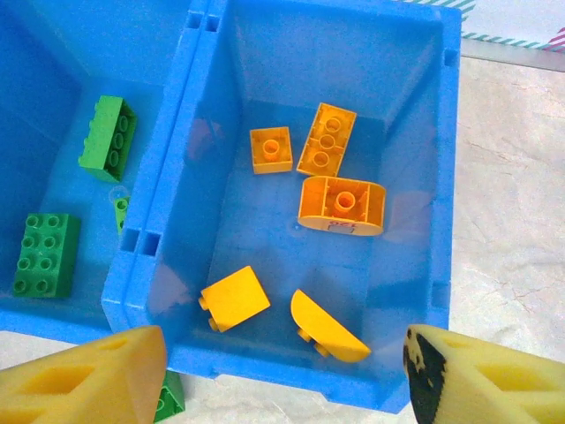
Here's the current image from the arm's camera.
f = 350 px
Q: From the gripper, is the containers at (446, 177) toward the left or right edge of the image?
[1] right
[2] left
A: [1]
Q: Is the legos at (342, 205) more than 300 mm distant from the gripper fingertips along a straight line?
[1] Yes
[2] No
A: [2]
